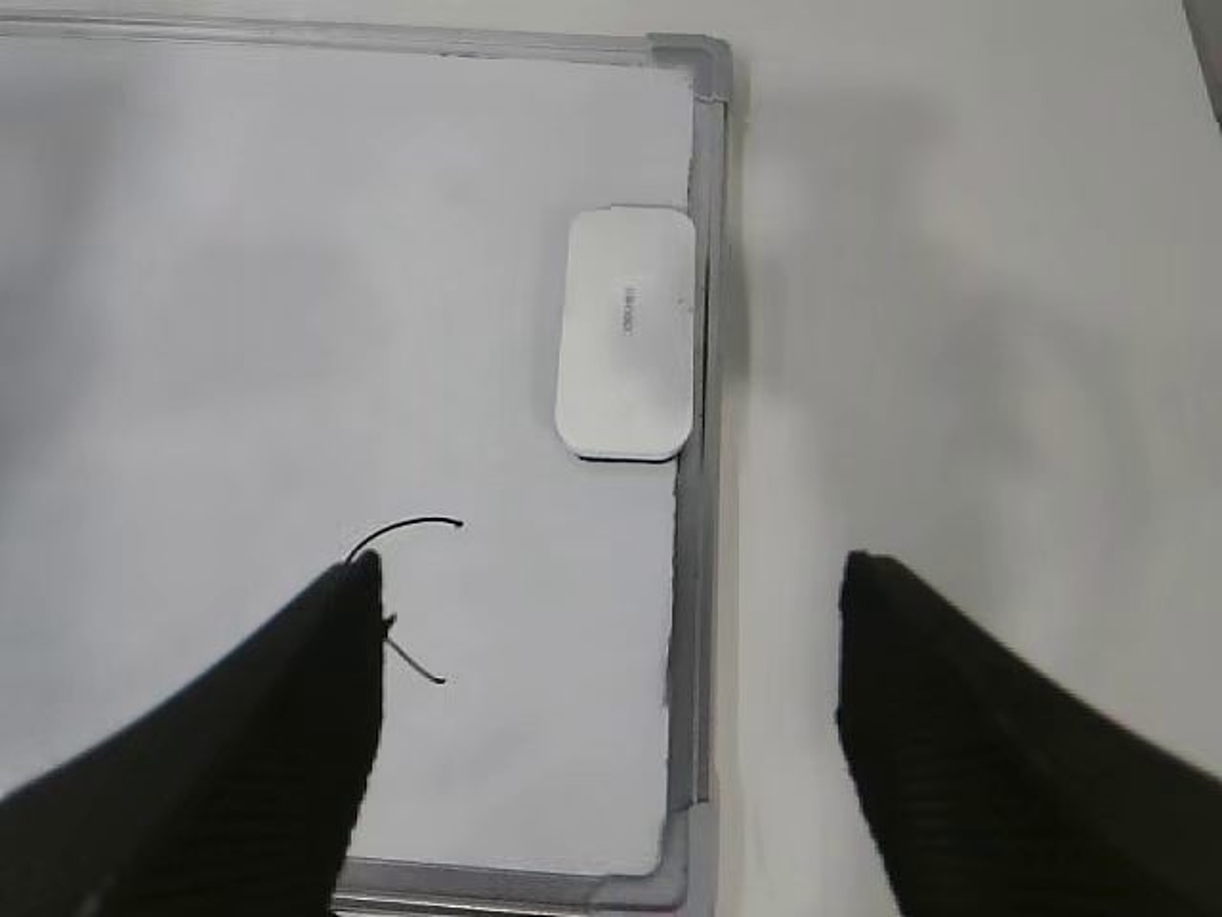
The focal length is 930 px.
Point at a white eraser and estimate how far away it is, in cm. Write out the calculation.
Position in the image: (625, 381)
Endpoints: (561, 332), (691, 335)
Size in pixels = √((691 - 561)² + (335 - 332)²) = 130 px
True size ≈ 6.0 cm
Depth = focal length · true size / size in pixels = 930 · 6.0 / 130 = 42.9 cm
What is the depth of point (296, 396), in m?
0.45
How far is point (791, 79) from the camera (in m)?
0.53
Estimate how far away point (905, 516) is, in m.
0.43
